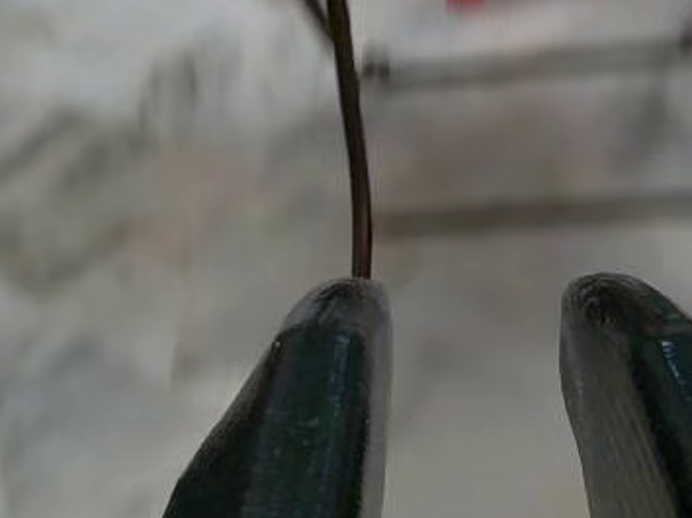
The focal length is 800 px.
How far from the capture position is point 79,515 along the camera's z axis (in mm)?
963

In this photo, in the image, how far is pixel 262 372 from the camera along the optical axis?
75mm

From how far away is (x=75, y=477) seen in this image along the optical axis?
99.5 centimetres

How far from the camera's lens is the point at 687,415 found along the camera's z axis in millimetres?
64

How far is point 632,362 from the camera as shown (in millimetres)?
71

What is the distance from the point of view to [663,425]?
0.212 ft
